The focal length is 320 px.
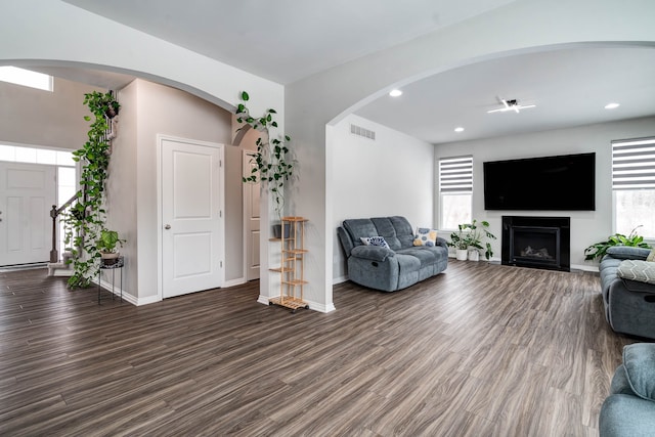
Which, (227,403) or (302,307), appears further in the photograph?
(302,307)

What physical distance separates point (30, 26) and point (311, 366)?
10.3ft

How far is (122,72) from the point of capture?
2.78 meters

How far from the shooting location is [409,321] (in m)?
3.35

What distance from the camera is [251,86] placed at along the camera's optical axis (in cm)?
369

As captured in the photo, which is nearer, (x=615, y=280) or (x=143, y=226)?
(x=615, y=280)

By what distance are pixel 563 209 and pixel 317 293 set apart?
209 inches

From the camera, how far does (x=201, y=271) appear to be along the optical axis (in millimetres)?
4418

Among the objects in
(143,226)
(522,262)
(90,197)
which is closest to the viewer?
(143,226)

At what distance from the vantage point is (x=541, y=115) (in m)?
5.31

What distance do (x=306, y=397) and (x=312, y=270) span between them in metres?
1.85

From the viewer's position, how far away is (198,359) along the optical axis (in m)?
2.50

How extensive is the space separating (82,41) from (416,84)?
10.9 ft

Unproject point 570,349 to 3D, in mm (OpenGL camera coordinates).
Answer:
(2054, -1107, -2711)

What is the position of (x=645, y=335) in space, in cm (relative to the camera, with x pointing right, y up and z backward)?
(285, -105, -288)

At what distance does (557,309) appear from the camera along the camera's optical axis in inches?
149

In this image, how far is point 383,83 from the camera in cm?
310

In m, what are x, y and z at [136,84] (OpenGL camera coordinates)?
(-2.27, 1.59, -3.81)

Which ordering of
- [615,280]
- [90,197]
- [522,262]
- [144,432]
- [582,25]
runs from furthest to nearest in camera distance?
[522,262] > [90,197] > [615,280] > [582,25] > [144,432]

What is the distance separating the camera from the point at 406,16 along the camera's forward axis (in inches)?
99.9

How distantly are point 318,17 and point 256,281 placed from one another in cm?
372

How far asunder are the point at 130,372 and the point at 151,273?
1.85m
